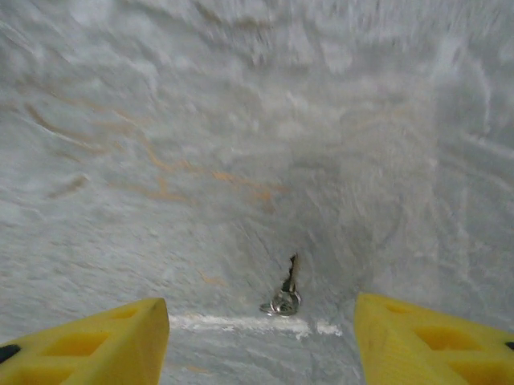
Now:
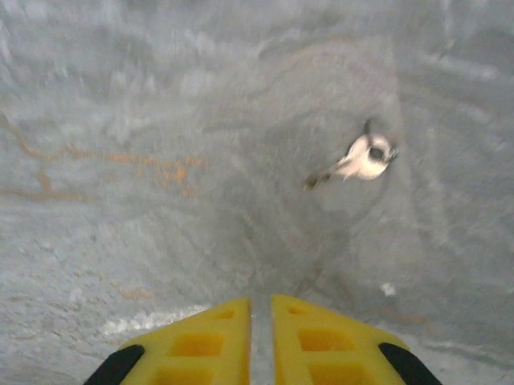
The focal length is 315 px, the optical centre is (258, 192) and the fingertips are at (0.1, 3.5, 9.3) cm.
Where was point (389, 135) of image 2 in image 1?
[430, 190]
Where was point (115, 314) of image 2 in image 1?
[195, 294]
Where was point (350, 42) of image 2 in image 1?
[410, 118]
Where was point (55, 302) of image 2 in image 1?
[151, 277]
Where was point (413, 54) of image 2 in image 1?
[457, 133]
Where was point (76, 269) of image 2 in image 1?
[172, 254]
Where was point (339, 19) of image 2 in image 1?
[404, 100]
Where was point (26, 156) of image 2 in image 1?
[152, 164]
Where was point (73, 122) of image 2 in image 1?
[192, 145]
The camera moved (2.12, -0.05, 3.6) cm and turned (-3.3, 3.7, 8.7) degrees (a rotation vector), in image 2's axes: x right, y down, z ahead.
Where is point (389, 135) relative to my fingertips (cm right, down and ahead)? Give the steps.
In image 1: (430, 190)
Lens distortion: small, but the shift is too small to rely on once the turn is undone
Depth ≈ 10.4 cm
Right of the camera = (x - centre x) × depth / focal length = (389 - 258) × 10.4 / 315 = 4.3 cm
Down from the camera = (y - centre y) × depth / focal length = (135 - 192) × 10.4 / 315 = -1.9 cm
From the fingertips = (right, down, depth) - fingertips = (4.3, -1.9, 10.4) - (0.1, 3.5, 9.3) = (4.2, -5.4, 1.1) cm
Would the fingertips close on that exact spot? no
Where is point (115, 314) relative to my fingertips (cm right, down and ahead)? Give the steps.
In image 1: (195, 294)
Lens distortion: small
Corrected for the turn = (195, 294) rotated by (3.3, -3.7, -8.7) degrees = (190, 285)
Shift in x = 190 - 115 = 75 px
Pixels from centre = 190 - 258 = -68 px
Depth = (focal length × move right - pixels from centre × move ahead) / shift = (315 × 2.12 - (-68) × 3.6) / 75 = (667.8 - (-244.8)) / 75 = 912.6 / 75 = 12.2 cm
Right of the camera = (x - centre x) × depth / focal length = (115 - 258) × 12.2 / 315 = -5.5 cm
Down from the camera = (y - centre y) × depth / focal length = (314 - 192) × 12.2 / 315 = 4.7 cm
From the fingertips = (right, down, depth) - fingertips = (-5.5, 4.7, 12.2) - (0.1, 3.5, 9.3) = (-5.6, 1.2, 2.9) cm
Would the fingertips close on that exact spot? no
